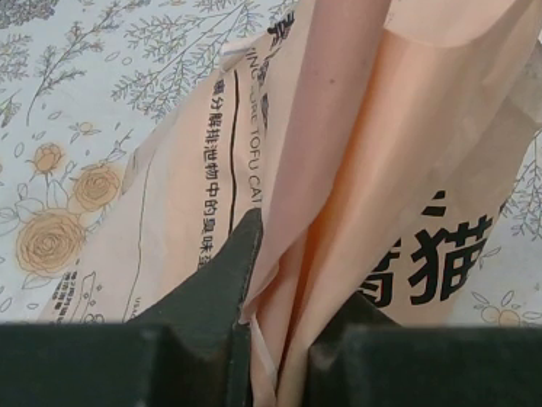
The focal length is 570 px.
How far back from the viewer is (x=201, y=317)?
0.275 feet

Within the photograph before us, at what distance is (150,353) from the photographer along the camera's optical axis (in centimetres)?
3.9

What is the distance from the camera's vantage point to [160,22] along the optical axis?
391mm

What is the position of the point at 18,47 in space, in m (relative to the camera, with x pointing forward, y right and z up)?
(0.388, -0.175, 0.108)

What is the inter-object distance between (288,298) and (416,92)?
3.2cm

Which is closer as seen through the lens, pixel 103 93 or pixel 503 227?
pixel 503 227

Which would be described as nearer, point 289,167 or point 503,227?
point 289,167

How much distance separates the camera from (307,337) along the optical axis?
0.261 feet

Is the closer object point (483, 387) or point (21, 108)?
point (483, 387)

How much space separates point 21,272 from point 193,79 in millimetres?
157

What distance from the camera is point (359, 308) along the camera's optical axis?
8.7 cm

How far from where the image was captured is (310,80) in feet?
0.225

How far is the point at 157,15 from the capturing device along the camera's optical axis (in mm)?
394

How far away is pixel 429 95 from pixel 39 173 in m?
0.320

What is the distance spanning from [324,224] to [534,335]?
44 mm

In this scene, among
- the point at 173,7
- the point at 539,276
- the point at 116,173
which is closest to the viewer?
the point at 539,276

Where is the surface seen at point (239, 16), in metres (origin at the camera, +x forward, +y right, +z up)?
(0.390, -0.022, 0.131)

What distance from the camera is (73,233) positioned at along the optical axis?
330mm

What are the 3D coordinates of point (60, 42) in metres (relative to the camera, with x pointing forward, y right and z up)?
(0.387, -0.146, 0.111)

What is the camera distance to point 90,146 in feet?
1.157

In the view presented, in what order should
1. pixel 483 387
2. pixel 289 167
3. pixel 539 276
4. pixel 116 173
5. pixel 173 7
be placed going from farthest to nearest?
pixel 173 7, pixel 116 173, pixel 539 276, pixel 289 167, pixel 483 387

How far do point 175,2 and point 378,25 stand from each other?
14.32 inches
